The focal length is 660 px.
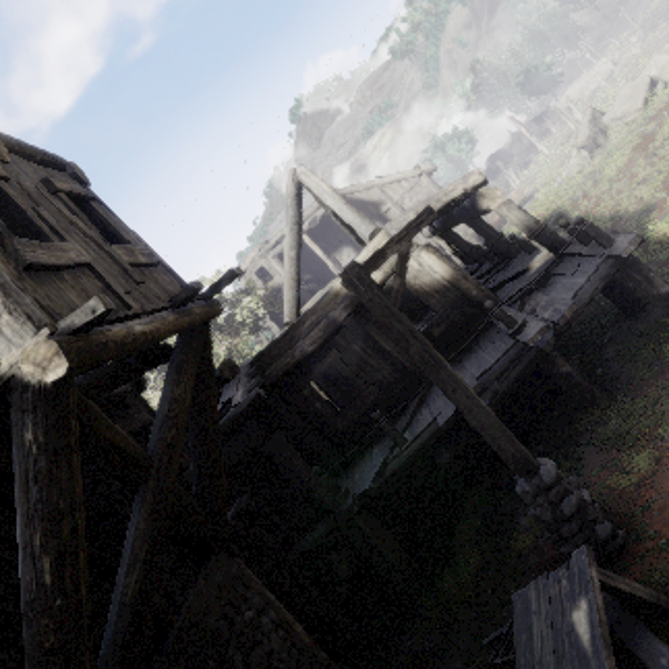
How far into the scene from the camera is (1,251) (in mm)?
5039

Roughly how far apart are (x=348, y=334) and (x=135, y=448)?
8908 millimetres

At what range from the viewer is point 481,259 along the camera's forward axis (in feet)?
76.9

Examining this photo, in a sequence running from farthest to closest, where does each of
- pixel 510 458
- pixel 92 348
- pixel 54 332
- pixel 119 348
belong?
pixel 510 458
pixel 119 348
pixel 92 348
pixel 54 332

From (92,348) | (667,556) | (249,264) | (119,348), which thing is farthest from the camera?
(249,264)

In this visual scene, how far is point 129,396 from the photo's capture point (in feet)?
37.4

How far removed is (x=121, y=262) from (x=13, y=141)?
206 centimetres

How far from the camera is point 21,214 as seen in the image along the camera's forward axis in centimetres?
608

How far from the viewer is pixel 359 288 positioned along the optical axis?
893 centimetres

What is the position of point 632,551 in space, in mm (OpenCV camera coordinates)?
(3518, 2499, 8659)

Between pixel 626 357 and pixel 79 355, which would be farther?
pixel 626 357

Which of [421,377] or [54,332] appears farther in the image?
[421,377]

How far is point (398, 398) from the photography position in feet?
49.5

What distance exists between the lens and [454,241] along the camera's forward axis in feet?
76.6

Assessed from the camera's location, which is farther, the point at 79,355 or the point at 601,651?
the point at 601,651

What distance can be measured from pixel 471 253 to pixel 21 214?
19062 millimetres

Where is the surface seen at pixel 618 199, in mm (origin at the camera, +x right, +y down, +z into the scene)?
(9018, -4411, 21380)

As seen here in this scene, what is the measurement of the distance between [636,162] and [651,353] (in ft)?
39.8

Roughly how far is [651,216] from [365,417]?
31.0 feet

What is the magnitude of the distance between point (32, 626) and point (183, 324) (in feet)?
11.4

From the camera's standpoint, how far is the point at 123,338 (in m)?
5.54

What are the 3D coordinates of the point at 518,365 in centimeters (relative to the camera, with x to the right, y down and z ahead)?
(333, 48, 1257)

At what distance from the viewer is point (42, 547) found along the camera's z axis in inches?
183
